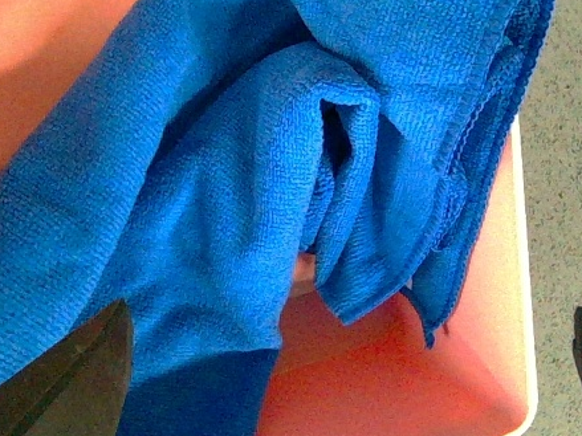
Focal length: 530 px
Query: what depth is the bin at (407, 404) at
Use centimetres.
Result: 23 cm.
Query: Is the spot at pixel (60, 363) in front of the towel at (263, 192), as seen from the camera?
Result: Yes.
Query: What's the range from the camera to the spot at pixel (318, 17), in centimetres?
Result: 18 cm.
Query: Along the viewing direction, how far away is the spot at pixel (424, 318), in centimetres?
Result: 23 cm.
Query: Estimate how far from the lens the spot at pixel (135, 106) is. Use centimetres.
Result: 18 cm.
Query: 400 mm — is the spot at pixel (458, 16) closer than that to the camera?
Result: Yes.
